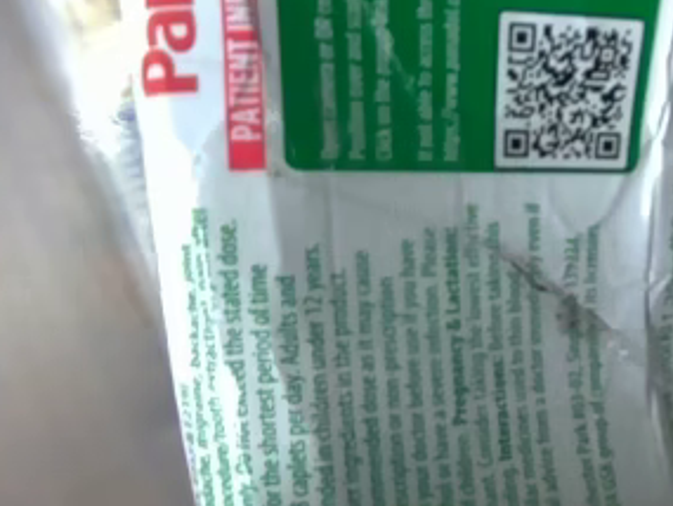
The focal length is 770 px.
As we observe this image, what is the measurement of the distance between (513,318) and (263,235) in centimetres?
2.3

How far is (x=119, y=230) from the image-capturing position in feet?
0.618

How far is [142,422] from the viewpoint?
200mm

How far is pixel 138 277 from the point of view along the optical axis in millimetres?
190

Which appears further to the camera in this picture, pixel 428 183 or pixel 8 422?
pixel 8 422

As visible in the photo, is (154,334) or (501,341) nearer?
(501,341)

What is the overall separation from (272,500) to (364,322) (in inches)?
0.72

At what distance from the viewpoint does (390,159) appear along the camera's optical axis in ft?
0.216

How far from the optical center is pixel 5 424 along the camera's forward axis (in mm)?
209

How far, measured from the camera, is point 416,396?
0.068 m

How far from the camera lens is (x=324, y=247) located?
67 millimetres

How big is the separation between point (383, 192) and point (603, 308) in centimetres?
2.2

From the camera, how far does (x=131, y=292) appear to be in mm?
192

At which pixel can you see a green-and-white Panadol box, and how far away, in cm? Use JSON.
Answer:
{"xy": [440, 464], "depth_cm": 6.8}

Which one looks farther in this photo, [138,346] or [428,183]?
[138,346]

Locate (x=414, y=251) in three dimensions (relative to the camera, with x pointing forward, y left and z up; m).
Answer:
(0.067, -0.007, 0.000)

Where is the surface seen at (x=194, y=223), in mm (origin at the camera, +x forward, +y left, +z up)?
(68, 12, 2)
